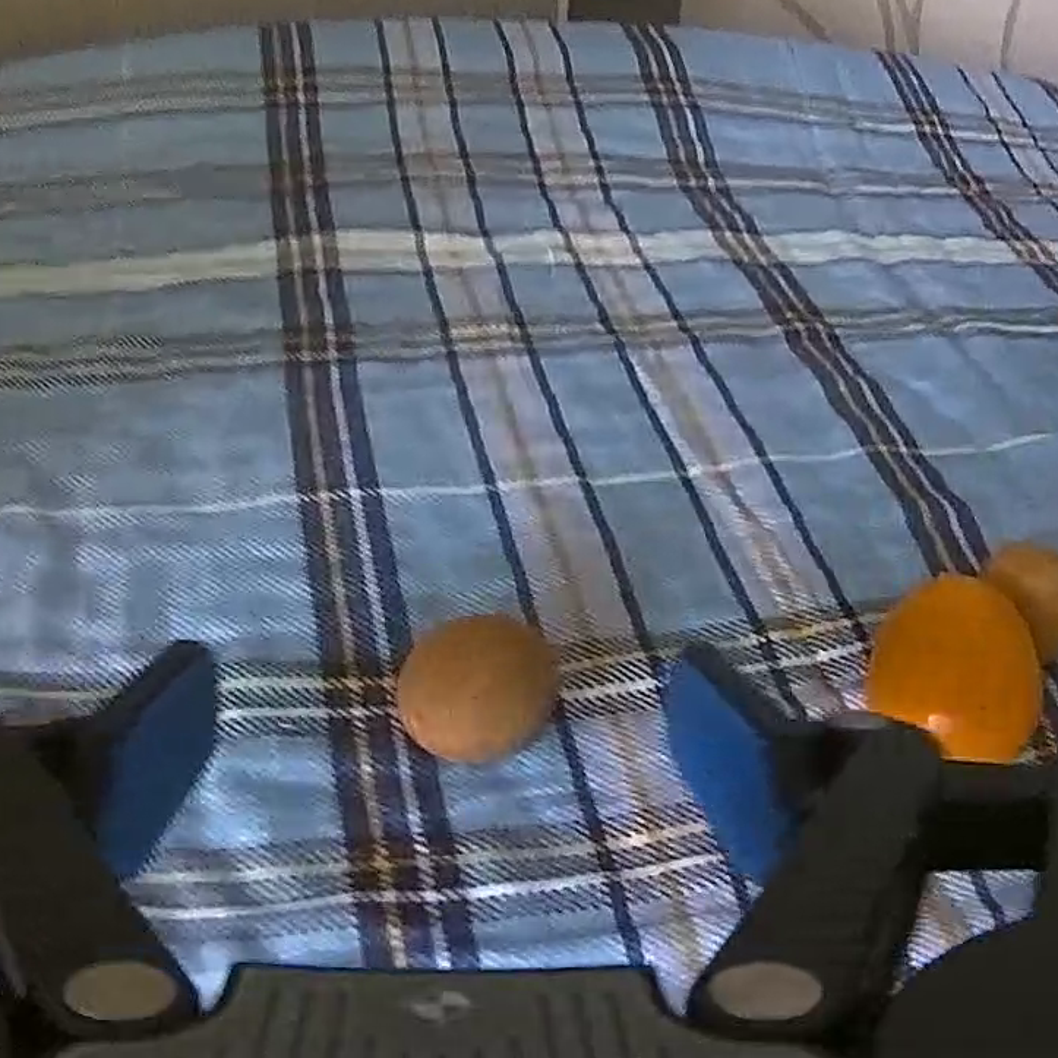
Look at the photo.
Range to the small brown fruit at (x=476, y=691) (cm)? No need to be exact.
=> ~17 cm
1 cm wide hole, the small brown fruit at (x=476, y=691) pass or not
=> no
